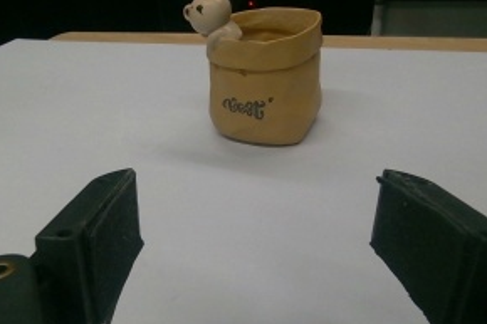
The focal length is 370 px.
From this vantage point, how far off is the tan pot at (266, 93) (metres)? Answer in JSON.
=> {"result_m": 0.235}
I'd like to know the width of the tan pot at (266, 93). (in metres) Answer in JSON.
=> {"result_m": 0.072}
